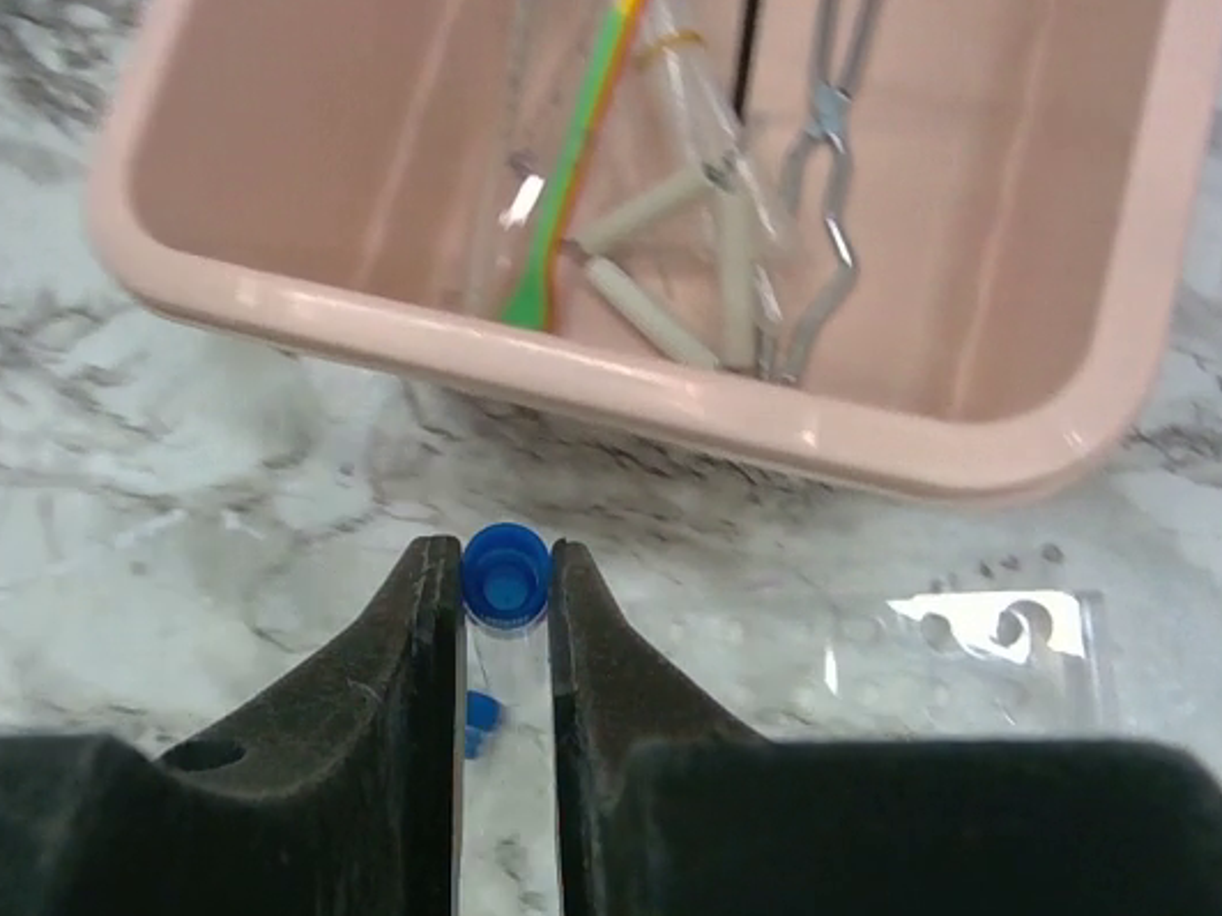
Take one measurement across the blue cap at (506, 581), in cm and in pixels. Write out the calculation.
Real size ~ 1.4 cm
Edge pixels: (506, 523), (506, 629)
Size in the image = 629 - 523 = 106 px
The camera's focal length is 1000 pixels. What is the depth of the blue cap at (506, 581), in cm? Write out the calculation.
Depth = focal length * real size / size in the image = 1000 * 1.4 / 106 = 13.2 cm
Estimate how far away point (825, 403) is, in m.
0.17
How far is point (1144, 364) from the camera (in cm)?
15.9
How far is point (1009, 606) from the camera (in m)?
0.29
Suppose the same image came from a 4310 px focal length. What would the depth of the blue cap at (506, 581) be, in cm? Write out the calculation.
Depth = focal length * real size / size in the image = 4310 * 1.4 / 106 = 56.9 cm
